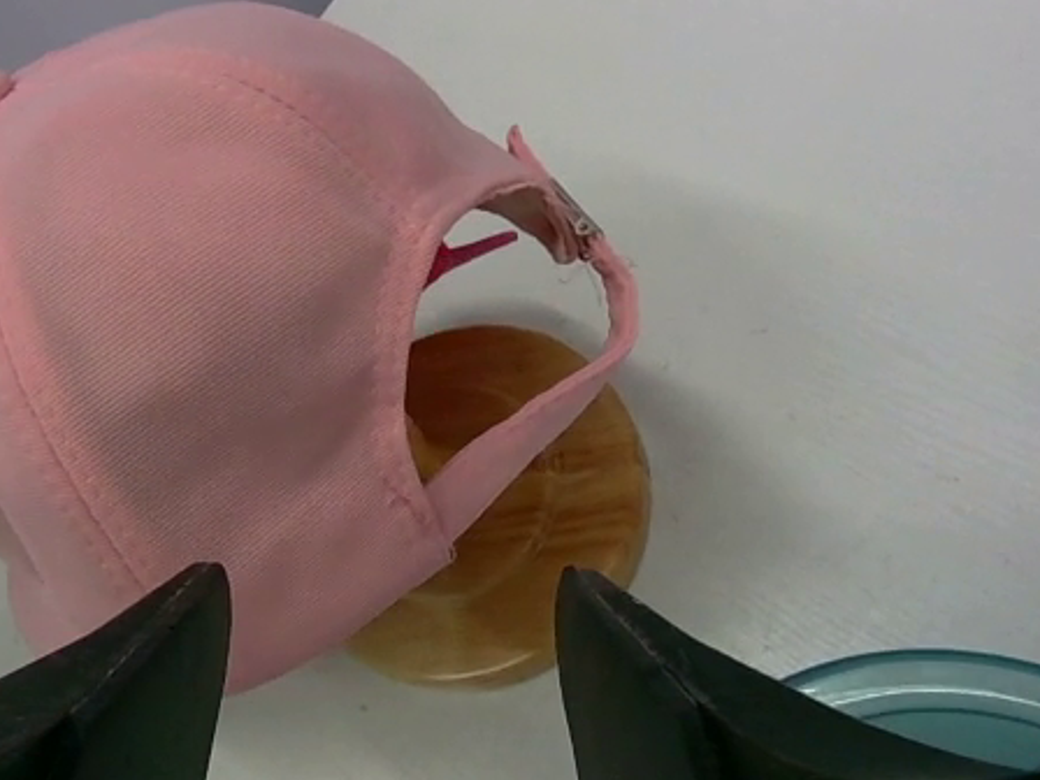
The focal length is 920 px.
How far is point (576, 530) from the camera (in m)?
0.34
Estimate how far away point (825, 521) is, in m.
0.32
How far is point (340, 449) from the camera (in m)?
0.21
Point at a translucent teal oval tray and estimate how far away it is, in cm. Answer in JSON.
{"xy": [992, 709], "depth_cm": 21.1}
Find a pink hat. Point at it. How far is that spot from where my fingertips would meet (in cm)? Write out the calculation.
Where the fingertips would meet: at (374, 572), depth ≈ 14.9 cm
Pink hat: at (168, 249), depth ≈ 19.0 cm
Forward = object depth − fingertip depth = 19.0 − 14.9 = 4.1 cm
Right of the fingertips ≈ -4.4 cm
Down from the fingertips ≈ -6.2 cm
Distance = √(forward² + right² + down²) = √(4.1² + (-4.4)² + (-6.2)²) = 8.6 cm
